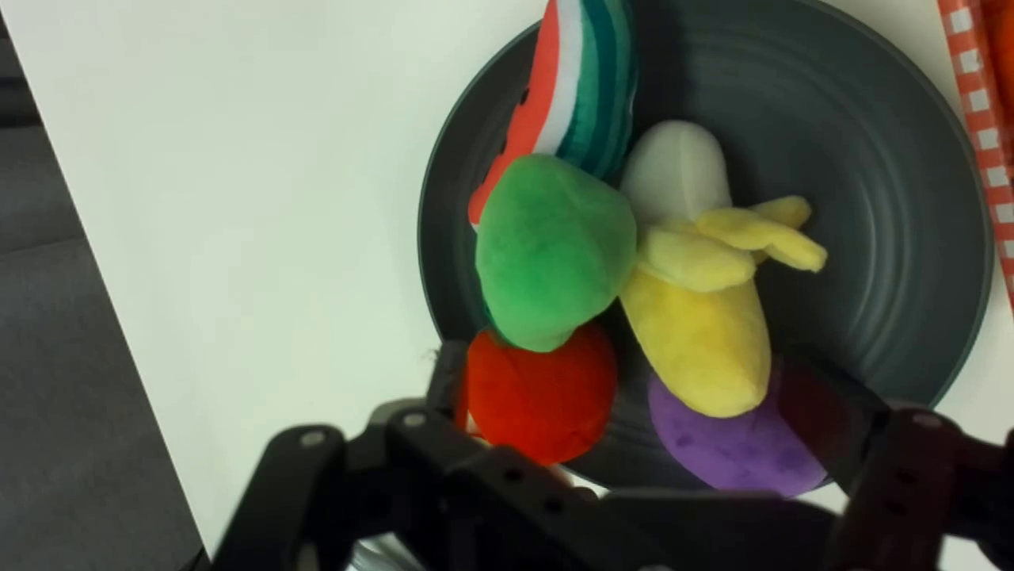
Operator: Can you tell whether the green pear near (554, 250) is broader than 6 inches? (yes/no)
Robot: No
Operator: Which is nearer to the camera, would you say: the green pear near (554, 250) or the low-sheen plate near (879, 135)?
Robot: Depth-wise, of the green pear near (554, 250) and the low-sheen plate near (879, 135), the nearer is the green pear.
